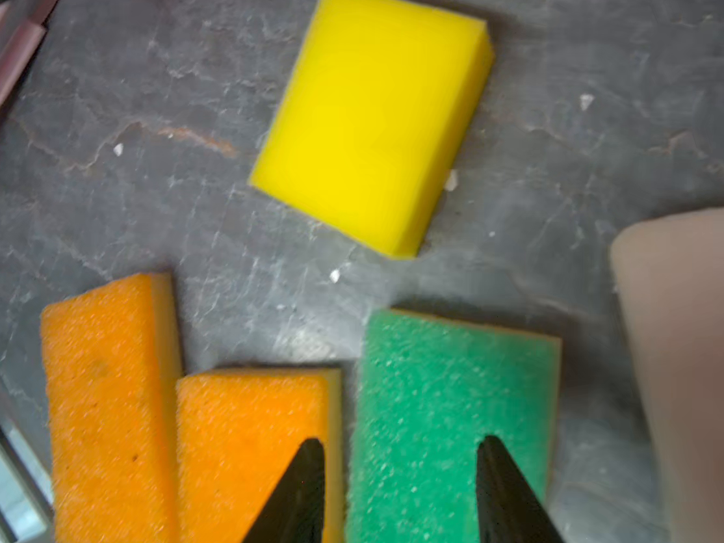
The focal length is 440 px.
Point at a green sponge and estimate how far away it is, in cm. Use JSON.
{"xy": [455, 382], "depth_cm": 15.2}
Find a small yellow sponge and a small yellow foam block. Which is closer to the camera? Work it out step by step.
Small yellow sponge: pixel (108, 333), depth ≈ 20.9 cm
Small yellow foam block: pixel (390, 75), depth ≈ 16.3 cm
Depths: 16.3 < 20.9
Answer: small yellow foam block
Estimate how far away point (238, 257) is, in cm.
21.3
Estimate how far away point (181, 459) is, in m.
0.186
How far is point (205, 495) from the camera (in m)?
0.180
